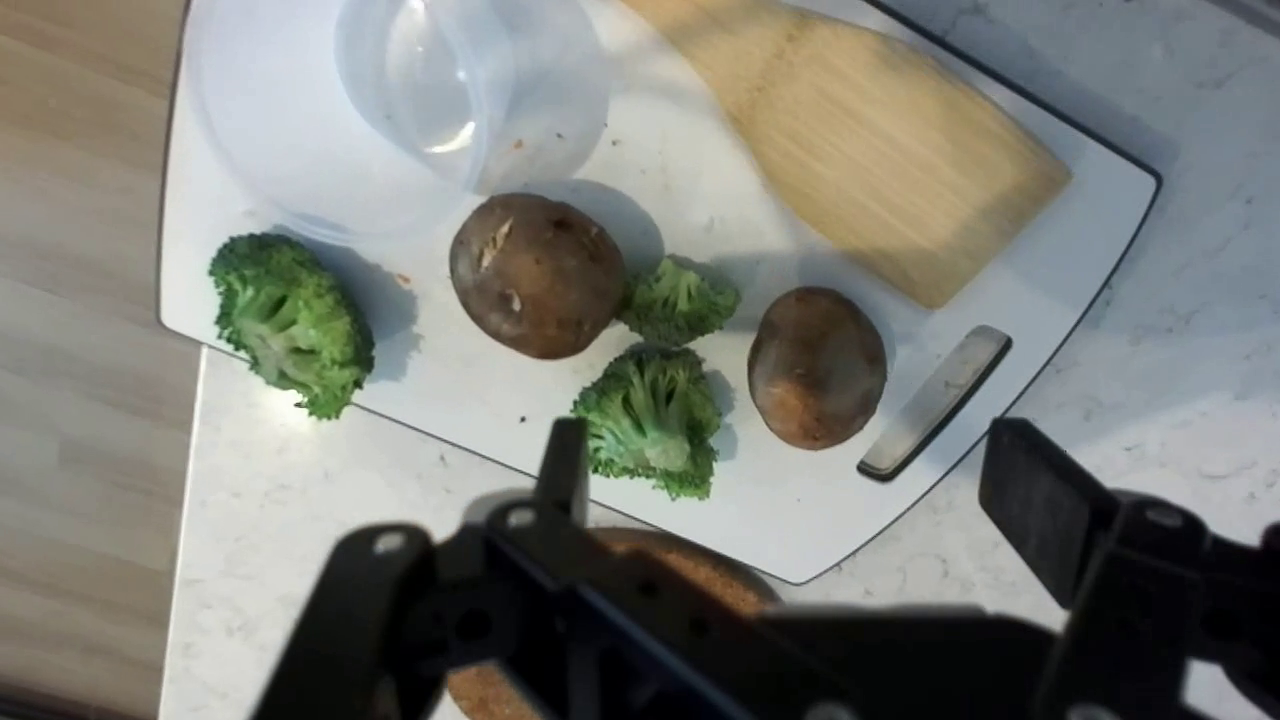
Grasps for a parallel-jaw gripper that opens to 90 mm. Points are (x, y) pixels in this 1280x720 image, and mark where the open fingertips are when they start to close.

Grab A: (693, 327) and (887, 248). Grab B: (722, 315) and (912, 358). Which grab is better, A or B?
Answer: B

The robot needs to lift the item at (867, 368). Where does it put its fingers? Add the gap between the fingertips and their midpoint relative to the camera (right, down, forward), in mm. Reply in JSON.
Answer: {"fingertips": [[719, 384], [907, 317]], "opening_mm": 69, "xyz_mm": [58, -4, 260]}

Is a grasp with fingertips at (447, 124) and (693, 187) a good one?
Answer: No

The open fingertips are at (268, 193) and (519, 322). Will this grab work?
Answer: No

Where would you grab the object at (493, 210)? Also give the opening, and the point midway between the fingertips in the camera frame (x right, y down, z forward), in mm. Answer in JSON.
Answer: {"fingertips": [[425, 220], [651, 294]], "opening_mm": 74, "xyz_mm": [-33, -33, 234]}

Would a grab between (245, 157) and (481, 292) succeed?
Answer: No

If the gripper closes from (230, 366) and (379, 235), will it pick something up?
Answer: Yes

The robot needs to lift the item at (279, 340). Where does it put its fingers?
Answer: [[184, 248], [414, 363]]

